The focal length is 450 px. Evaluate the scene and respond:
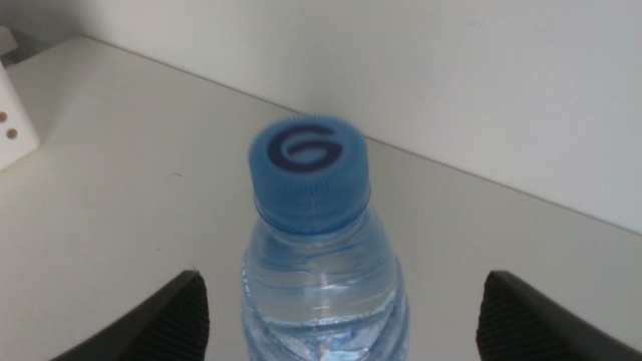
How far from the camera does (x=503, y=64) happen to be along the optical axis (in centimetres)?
28.1

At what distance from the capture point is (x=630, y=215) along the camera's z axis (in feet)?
0.98

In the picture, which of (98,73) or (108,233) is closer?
(108,233)

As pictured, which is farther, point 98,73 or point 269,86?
point 98,73

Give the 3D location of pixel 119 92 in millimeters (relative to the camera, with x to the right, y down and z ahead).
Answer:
(-212, -92, 481)

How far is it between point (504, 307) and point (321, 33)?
279mm

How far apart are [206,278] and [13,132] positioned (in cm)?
21.7

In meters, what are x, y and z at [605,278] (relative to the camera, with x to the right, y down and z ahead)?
(0.180, 0.062, 0.288)

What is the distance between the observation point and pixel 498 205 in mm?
338

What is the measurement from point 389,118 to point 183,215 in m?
0.18

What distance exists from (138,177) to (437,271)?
252mm

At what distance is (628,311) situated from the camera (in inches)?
10.64

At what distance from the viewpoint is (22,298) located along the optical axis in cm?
30.1

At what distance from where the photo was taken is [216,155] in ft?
1.31

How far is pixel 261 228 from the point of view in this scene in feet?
1.11

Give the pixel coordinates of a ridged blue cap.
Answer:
(307, 171)

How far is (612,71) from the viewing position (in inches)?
9.86

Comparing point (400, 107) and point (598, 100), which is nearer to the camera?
point (598, 100)
